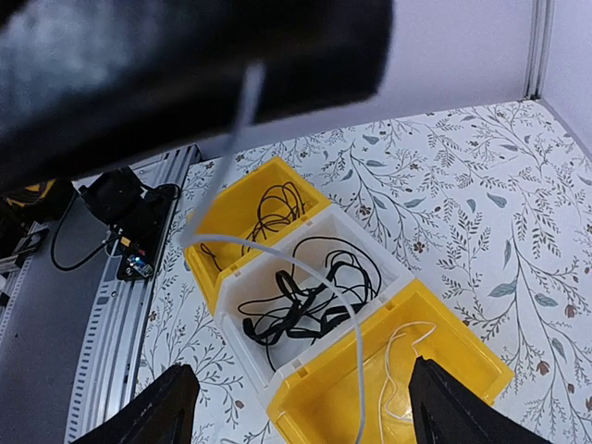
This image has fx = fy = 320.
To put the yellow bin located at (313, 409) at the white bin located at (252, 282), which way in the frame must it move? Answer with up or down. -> up
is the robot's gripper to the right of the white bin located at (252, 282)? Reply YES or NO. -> YES
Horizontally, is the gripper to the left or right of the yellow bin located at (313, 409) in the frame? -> left
